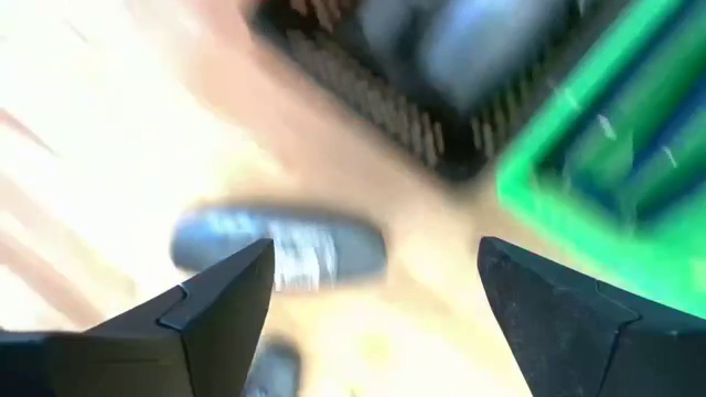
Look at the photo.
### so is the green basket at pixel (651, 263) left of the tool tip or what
no

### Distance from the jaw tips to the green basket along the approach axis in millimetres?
Estimated 47 millimeters.

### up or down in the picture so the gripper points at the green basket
Needs to go down.

